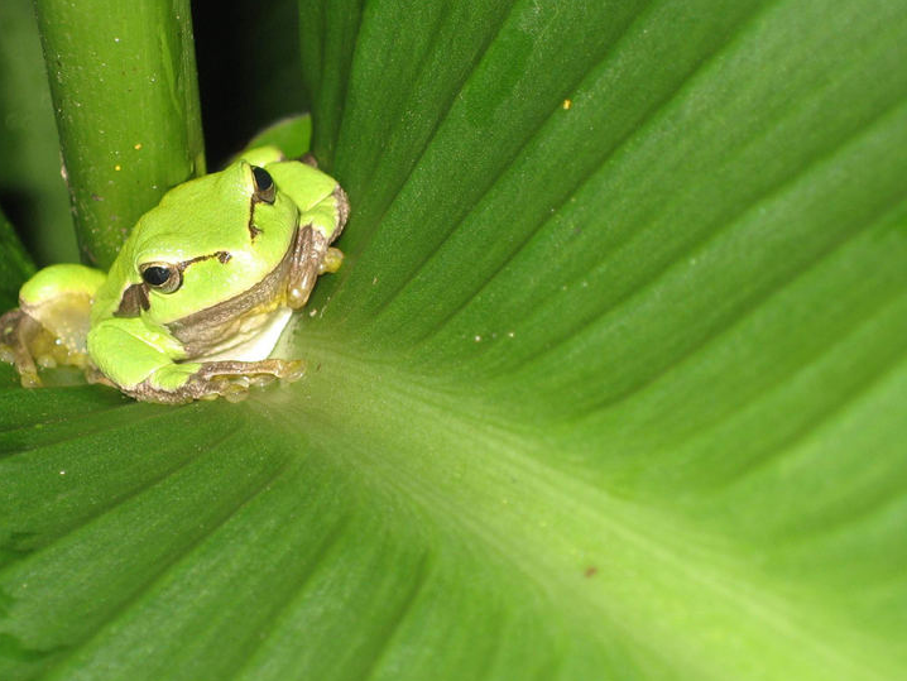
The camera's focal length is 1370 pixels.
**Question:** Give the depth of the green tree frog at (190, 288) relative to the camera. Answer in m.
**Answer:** Roughly 0.120 metres.

